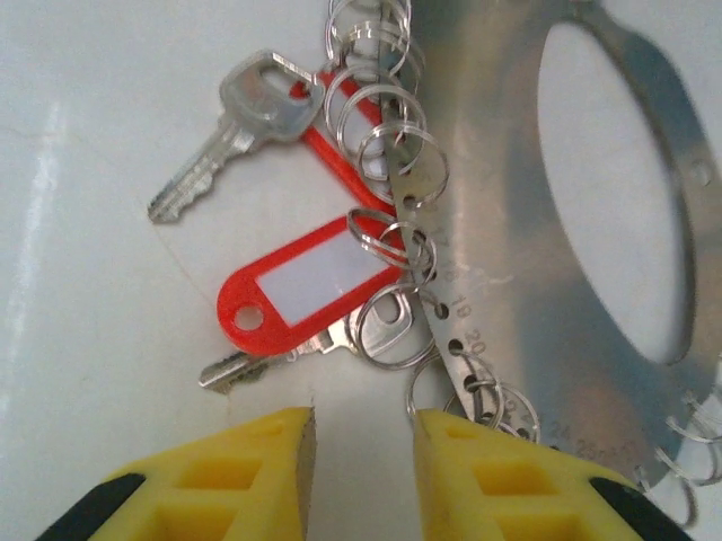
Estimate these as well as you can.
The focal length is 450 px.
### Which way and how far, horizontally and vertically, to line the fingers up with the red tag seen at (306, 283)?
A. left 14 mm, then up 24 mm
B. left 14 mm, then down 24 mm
A

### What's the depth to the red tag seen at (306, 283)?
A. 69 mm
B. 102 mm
B

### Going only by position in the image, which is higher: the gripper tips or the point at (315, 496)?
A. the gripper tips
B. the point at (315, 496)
A

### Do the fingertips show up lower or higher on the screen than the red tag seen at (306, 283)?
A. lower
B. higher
A

